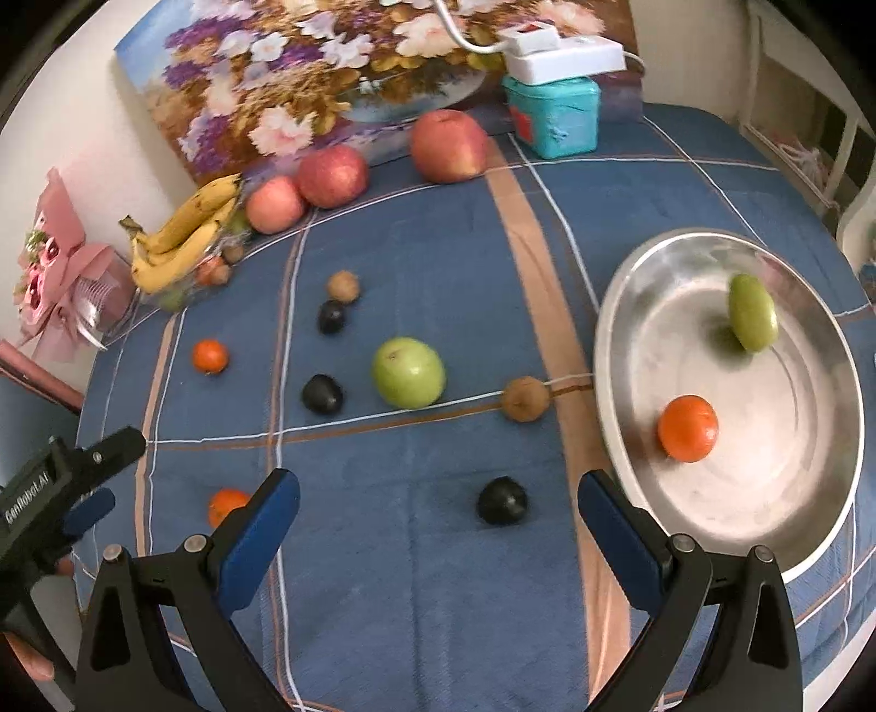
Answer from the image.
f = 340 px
[request] What's the distance to the green apple from the camera position?
[reply] I'd say 17 centimetres.
[request] The tangerine or the steel dish, farther from camera?
[reply] Looks like the steel dish.
[request] From where this photo was taken, how far away is the dark plum?
[reply] Somewhere near 16 centimetres.
